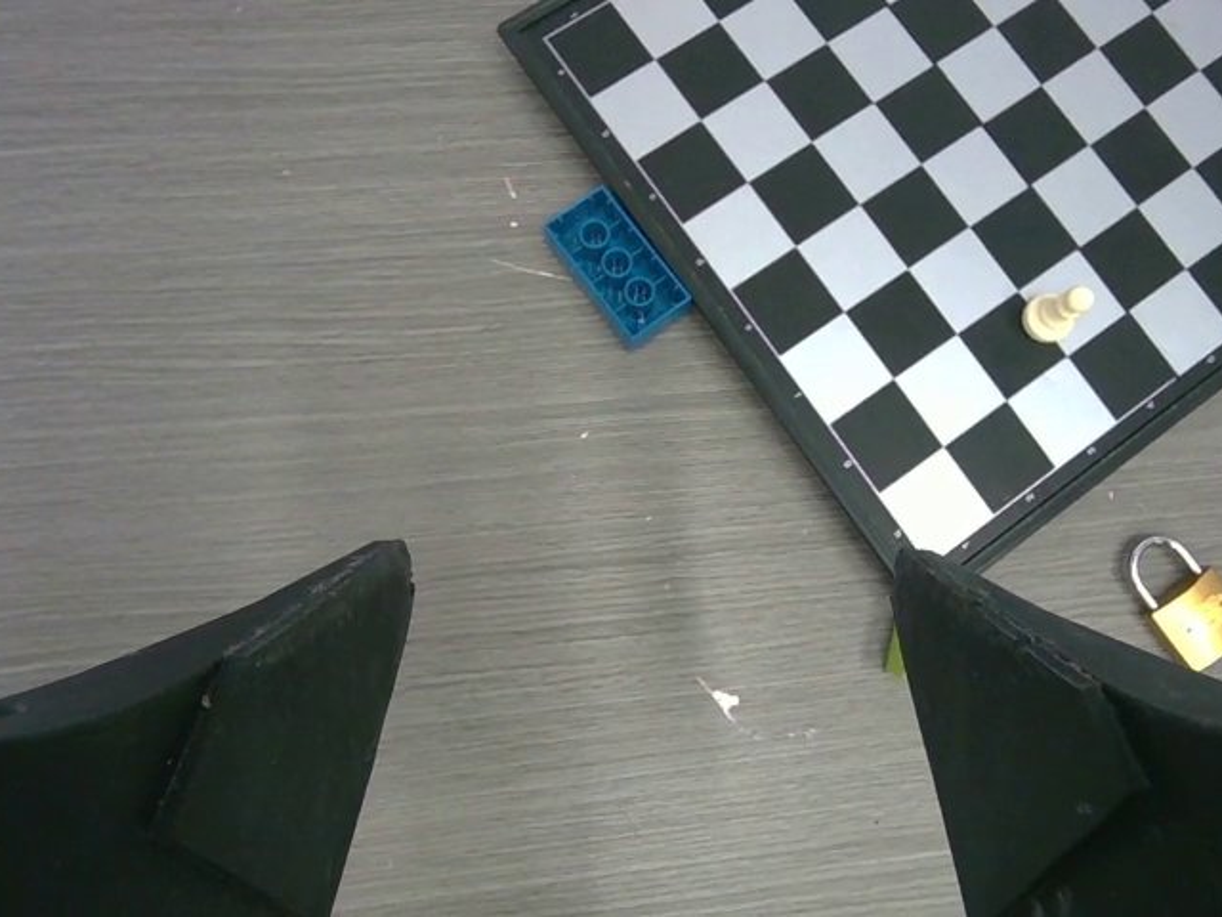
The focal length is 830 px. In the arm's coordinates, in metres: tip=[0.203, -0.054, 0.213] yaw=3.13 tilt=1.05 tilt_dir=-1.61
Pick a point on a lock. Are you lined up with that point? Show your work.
Lock: pixel (1201, 621)
Going straight down, the gripper lands at: (624, 590)
Offset right in the image ≈ 0.249 m
Offset up in the image ≈ -0.012 m
Image right, in the arm's axes = (cos(yaw), sin(yaw)) = (cos(3.13), sin(3.13)) = (-1.000, 0.012)
Image up, in the arm's axes = (-sin(yaw), cos(yaw)) = (-0.012, -1.000)
Move = offset right × image right + offset up × image up = 0.249 × (-1.000, 0.012) + (-0.012) × (-0.012, -1.000) = (-0.249, 0.015) m
Target = tip + move = (0.203, -0.054) + (-0.249, 0.015) = (-0.046, -0.039) m
Distance to move = √((-0.249)² + 0.015²) = 0.249 m
Lined up (within 0.02 m)? 0.249 ≥ 0.02, so no
